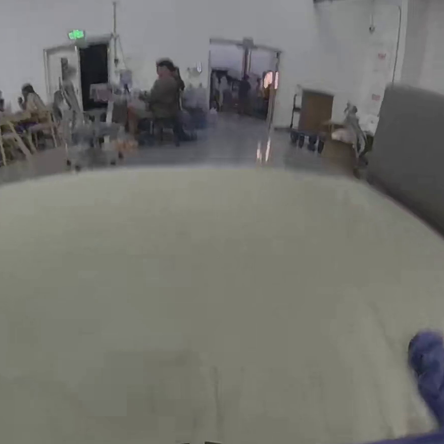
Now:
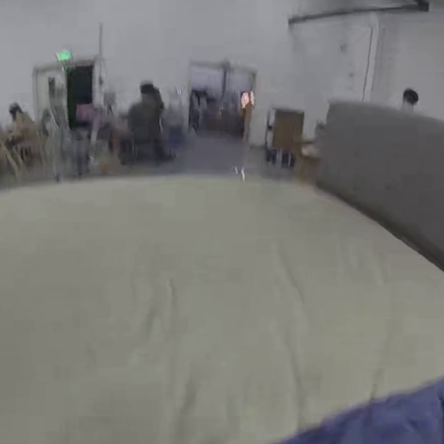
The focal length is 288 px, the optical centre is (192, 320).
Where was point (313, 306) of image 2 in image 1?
[408, 400]
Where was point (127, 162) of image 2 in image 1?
[145, 142]
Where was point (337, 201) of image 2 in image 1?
[391, 201]
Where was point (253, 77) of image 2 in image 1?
[277, 56]
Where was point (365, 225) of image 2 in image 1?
[430, 238]
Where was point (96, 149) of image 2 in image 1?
[111, 131]
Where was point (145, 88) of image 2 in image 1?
[162, 65]
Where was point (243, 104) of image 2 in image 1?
[266, 84]
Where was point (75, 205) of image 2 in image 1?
[71, 205]
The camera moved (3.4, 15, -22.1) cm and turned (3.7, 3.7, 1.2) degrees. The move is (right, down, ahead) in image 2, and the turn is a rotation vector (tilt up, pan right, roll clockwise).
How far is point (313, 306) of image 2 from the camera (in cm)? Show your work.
In image 1: (408, 400)
Lens distortion: too large to triangulate
Depth: about 54.0 cm
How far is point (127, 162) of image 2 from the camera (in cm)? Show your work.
In image 1: (145, 142)
Lens distortion: too large to triangulate
Depth: about 403.2 cm
